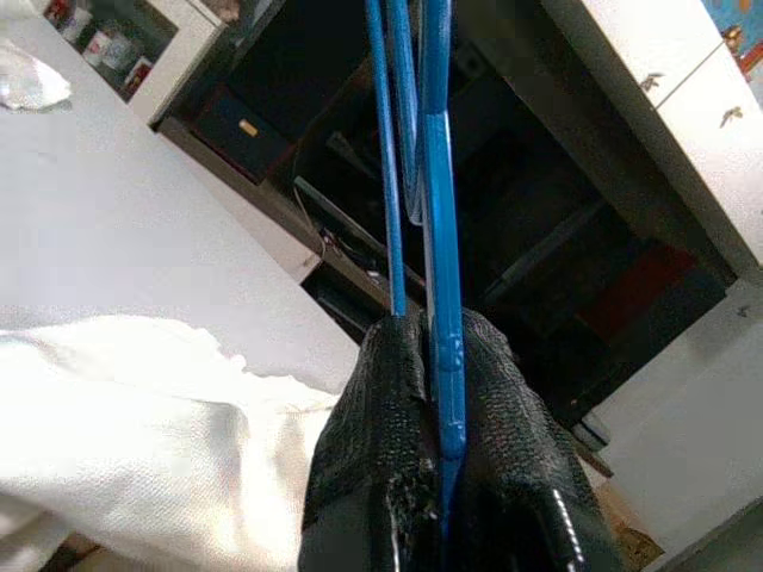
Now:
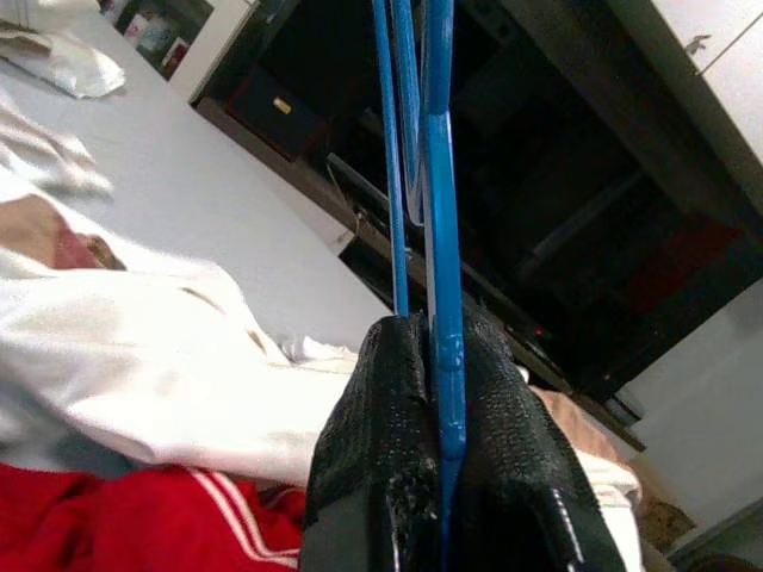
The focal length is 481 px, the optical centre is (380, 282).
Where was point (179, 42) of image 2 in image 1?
[142, 61]
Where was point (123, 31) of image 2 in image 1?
[82, 48]
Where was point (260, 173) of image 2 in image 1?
[224, 195]
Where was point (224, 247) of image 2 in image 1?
[168, 268]
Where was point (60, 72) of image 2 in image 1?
out of view
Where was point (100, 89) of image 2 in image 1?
[40, 101]
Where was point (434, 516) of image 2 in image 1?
on the gripper
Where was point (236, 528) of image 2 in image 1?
out of view
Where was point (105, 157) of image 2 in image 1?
[38, 172]
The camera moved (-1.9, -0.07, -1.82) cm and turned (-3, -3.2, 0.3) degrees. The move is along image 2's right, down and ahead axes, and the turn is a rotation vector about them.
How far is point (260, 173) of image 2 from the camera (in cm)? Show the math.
Same point in image 1: (224, 195)
Lens distortion: small
With the camera's turn undone = (224, 195) rotated by (3, 3.2, -0.3) degrees = (251, 171)
Disparity in x = 251 − 260 = -9 px, too small to triangulate
Estimated depth ≈ 130.2 cm
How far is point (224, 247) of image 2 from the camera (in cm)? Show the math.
Same point in image 1: (168, 268)
Lens distortion: small
With the camera's turn undone = (168, 268) rotated by (3, 3.2, -0.3) degrees = (199, 244)
Disparity in x = 199 − 224 = -25 px
Pixels from centre = 199 − 380 = -181 px
Depth = (focal length × move right − pixels from centre × move ahead) / disparity = (481 × (-1.9) − (-181) × (-1.82)) / (-25) = (-913.9 − 329.42) / (-25) = -1243.32 / (-25) = 49.7 cm
